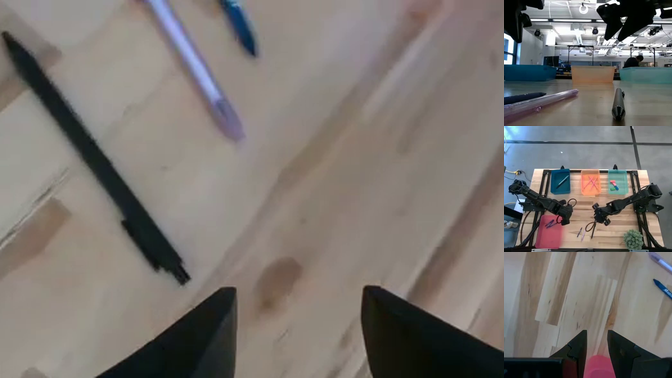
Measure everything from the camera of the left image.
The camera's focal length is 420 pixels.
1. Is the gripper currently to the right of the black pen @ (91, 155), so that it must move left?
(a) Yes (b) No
a
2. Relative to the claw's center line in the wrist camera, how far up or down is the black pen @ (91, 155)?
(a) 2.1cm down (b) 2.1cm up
b
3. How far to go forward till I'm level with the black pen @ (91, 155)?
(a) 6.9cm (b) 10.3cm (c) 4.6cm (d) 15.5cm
b
